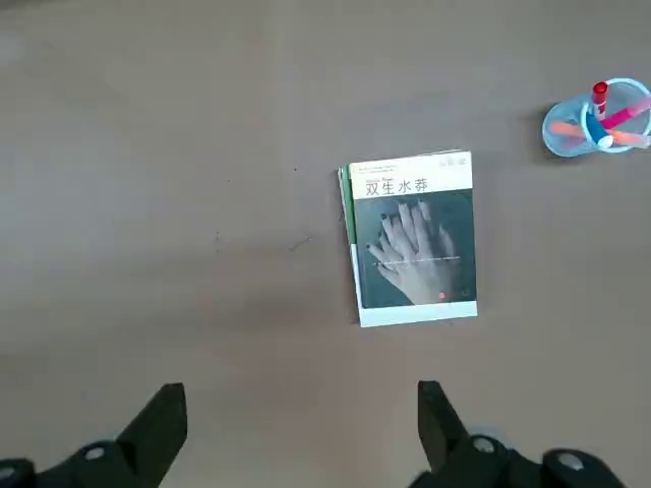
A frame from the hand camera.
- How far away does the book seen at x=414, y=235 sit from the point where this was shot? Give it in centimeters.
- 55.6 centimeters
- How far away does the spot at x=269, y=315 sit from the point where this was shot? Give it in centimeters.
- 63.0 centimeters
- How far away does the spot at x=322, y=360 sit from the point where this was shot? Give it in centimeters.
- 63.7 centimeters
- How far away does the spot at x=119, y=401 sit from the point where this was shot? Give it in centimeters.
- 65.5 centimeters
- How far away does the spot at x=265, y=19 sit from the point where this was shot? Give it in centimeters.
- 57.4 centimeters
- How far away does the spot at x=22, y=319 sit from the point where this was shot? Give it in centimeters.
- 64.0 centimeters
